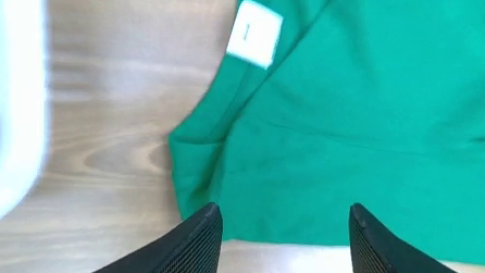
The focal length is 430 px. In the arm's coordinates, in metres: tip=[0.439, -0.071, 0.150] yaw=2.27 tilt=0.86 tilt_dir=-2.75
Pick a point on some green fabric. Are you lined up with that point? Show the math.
Green fabric: at (454, 85)
Spot straight below the gripper: (225, 177)
Error right in the image ≈ 0.172 m
Error up in the image ≈ 0.062 m
Image right, in the arm's axes = (cos(yaw), sin(yaw)) = (cos(2.27), sin(2.27)) = (-0.644, 0.765)
Image up, in the arm's axes = (-sin(yaw), cos(yaw)) = (-0.765, -0.644)
Move = error right × image right + error up × image up = 0.172 × (-0.644, 0.765) + 0.062 × (-0.765, -0.644) = (-0.158, 0.092) m
Goal = tip + move = (0.439, -0.071) + (-0.158, 0.092) = (0.281, 0.021) m
Length of the move = √((-0.158)² + 0.092²) = 0.183 m
Lined up (within 0.02 m)? 0.183 ≥ 0.02, so no
